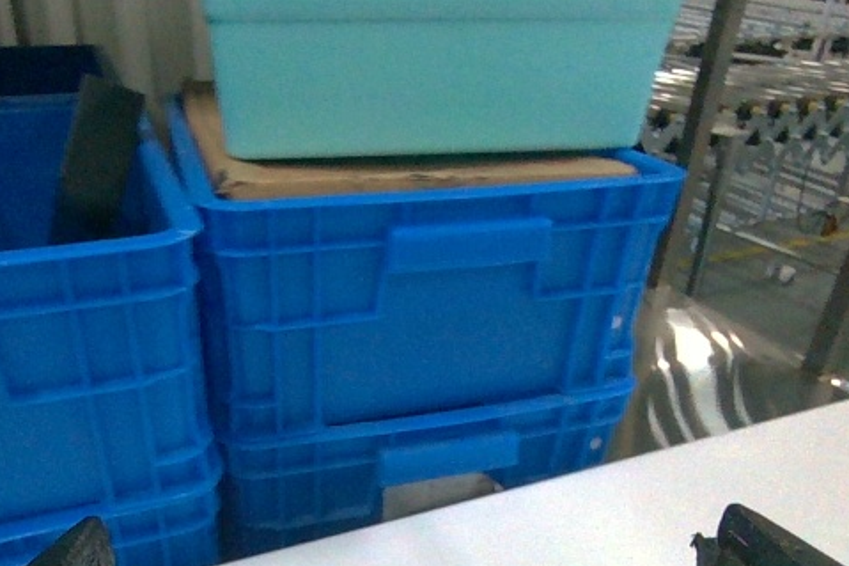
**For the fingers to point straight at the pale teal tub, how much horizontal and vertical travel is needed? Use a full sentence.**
For a straight-on approach to the pale teal tub, shift the end effector 0.7 in to the left and 0.5 in up.

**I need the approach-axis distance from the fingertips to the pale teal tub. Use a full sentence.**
In the pointing direction, the distance still to close between the jaws and the pale teal tub is 15.9 in.

